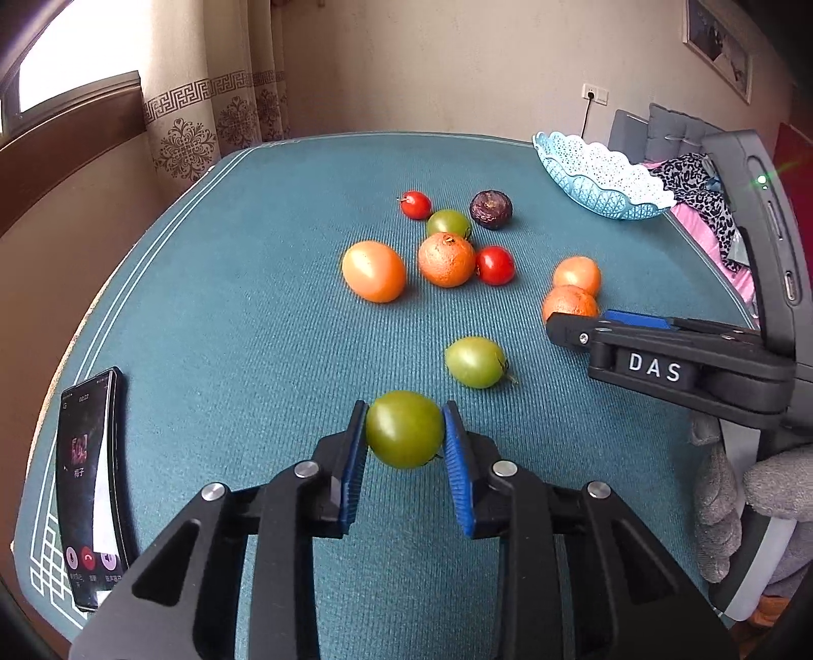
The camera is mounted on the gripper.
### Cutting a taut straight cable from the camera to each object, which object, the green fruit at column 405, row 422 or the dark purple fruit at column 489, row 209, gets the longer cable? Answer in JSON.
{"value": "the dark purple fruit"}

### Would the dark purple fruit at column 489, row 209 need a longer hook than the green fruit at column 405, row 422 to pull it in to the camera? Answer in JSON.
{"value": "yes"}

